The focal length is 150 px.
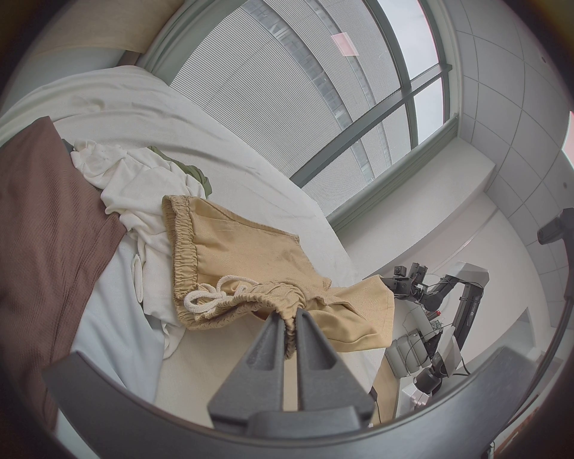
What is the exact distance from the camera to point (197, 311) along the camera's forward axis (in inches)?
4.80

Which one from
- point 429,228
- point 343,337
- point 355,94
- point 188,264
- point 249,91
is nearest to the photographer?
point 343,337

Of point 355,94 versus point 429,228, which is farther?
point 429,228

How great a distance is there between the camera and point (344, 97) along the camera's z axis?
1037 millimetres

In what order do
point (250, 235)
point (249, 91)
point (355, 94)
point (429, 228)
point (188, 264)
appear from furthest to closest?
point (429, 228) → point (355, 94) → point (249, 91) → point (250, 235) → point (188, 264)

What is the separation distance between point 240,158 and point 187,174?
0.466 m

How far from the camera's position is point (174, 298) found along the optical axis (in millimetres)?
143

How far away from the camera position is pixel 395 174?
64.89 inches

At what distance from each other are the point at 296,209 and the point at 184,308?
77.1 cm

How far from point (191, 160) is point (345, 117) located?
1.443 m

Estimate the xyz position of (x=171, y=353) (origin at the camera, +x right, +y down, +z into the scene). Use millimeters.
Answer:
(-130, 140, 120)

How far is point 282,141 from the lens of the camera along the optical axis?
1.211 m

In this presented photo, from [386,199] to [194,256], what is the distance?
7.755ft

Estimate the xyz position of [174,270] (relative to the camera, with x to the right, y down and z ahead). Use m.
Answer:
(-0.129, 0.047, 0.151)

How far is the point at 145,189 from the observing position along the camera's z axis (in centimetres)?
16.1

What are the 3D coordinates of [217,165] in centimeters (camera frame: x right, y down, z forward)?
(-22.7, -21.2, 45.9)

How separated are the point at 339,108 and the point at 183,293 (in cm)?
160.1

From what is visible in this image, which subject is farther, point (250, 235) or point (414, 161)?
point (414, 161)

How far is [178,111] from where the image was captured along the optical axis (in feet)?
1.491

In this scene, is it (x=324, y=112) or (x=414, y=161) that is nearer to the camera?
(x=324, y=112)

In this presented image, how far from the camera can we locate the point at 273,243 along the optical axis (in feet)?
1.452

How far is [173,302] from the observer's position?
0.141 meters

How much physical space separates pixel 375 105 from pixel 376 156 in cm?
54.8
